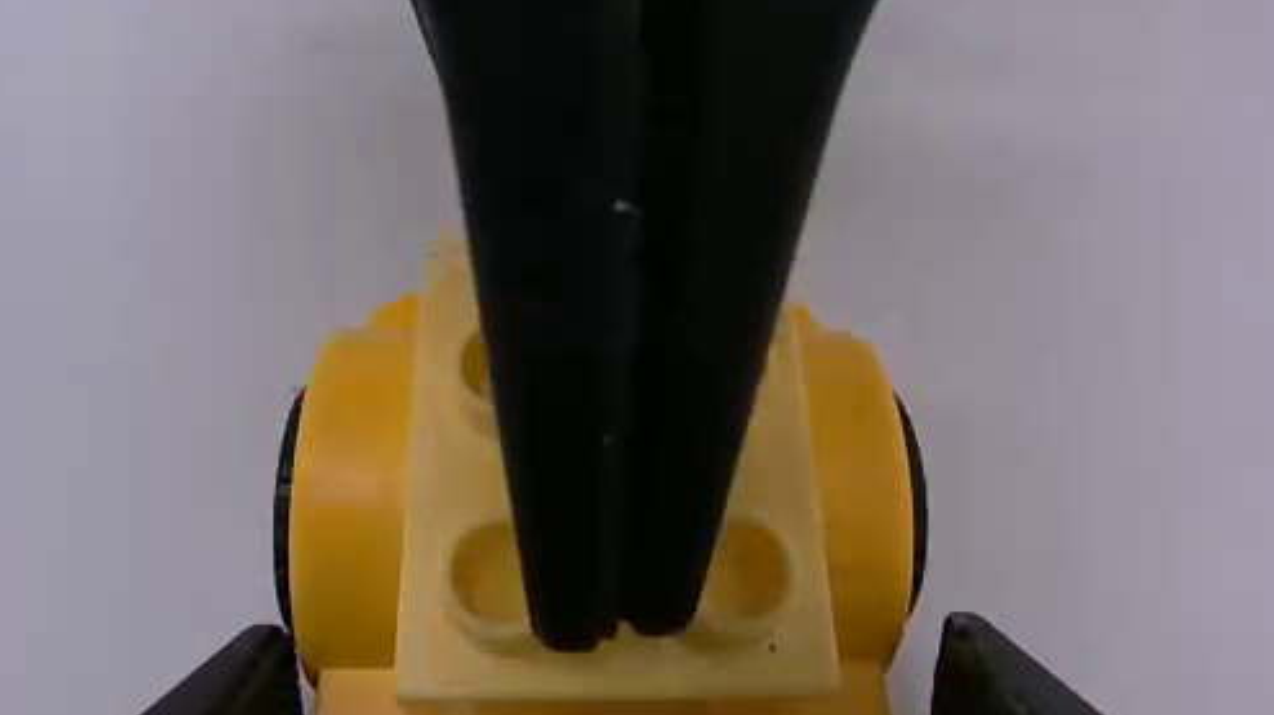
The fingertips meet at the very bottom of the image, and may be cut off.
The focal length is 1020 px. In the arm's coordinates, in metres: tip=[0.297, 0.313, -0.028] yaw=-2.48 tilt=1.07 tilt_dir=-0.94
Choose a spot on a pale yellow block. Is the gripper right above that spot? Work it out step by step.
Pale yellow block: pixel (617, 680)
Where the gripper would land: (613, 685)
Offset right in the image ≈ -0.001 m
Offset up in the image ≈ -0.006 m
Image right, in the arm's axes = (cos(yaw), sin(yaw)) = (cos(-2.48), sin(-2.48)) = (-0.789, -0.614)
Image up, in the arm's axes = (-sin(yaw), cos(yaw)) = (0.614, -0.789)
Move = offset right × image right + offset up × image up = -0.001 × (-0.789, -0.614) + (-0.006) × (0.614, -0.789) = (-0.003, 0.005) m
Goal = tip + move = (0.297, 0.313) + (-0.003, 0.005) = (0.294, 0.318) m
Distance to move = √((-0.003)² + 0.005²) = 0.006 m
Lined up (within 0.02 m)? 0.006 < 0.02, so yes
